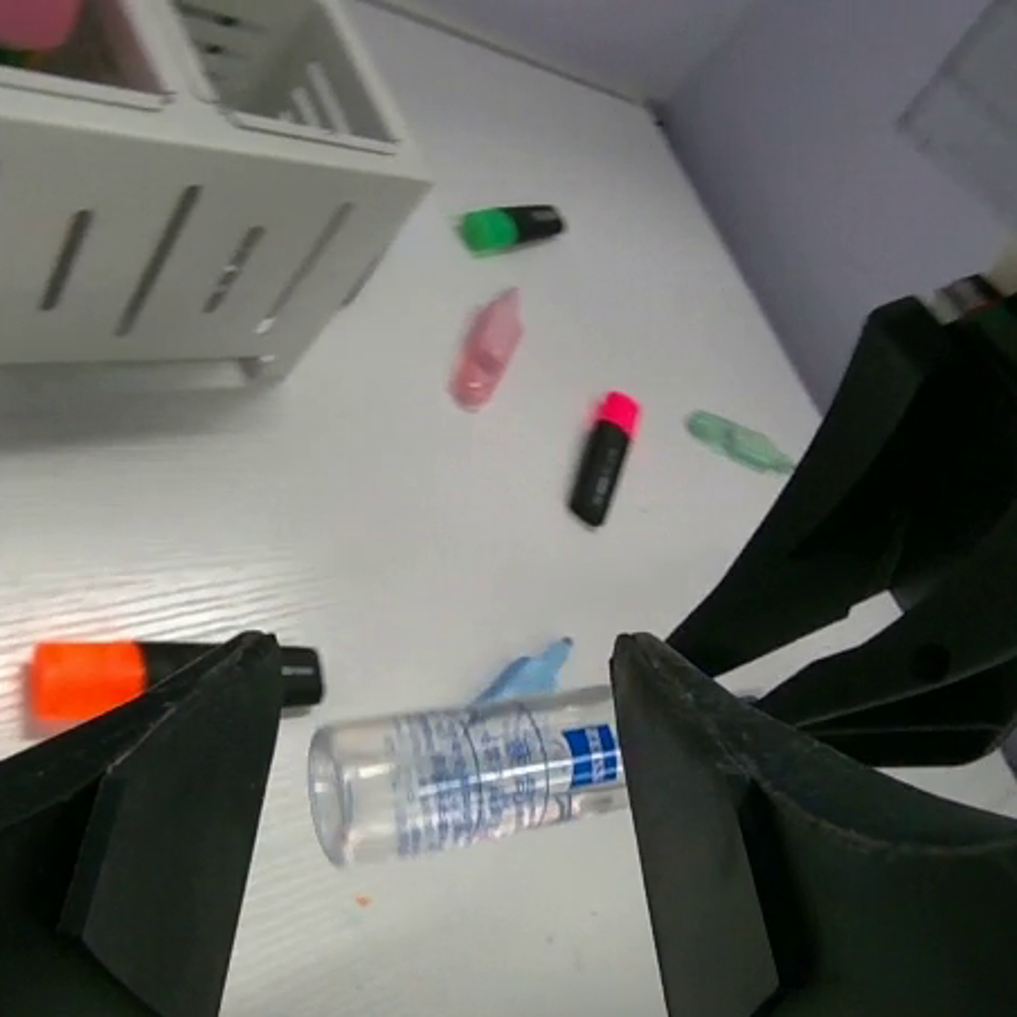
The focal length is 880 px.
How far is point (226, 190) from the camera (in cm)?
28.6
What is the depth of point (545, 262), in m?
0.614
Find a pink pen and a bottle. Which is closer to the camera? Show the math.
Pink pen: pixel (496, 336), depth ≈ 51.8 cm
Bottle: pixel (415, 786), depth ≈ 19.9 cm
Compare the depths: 19.9 < 51.8
Answer: bottle
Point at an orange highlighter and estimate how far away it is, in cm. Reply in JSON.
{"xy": [79, 680], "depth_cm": 28.5}
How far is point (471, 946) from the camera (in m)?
0.347
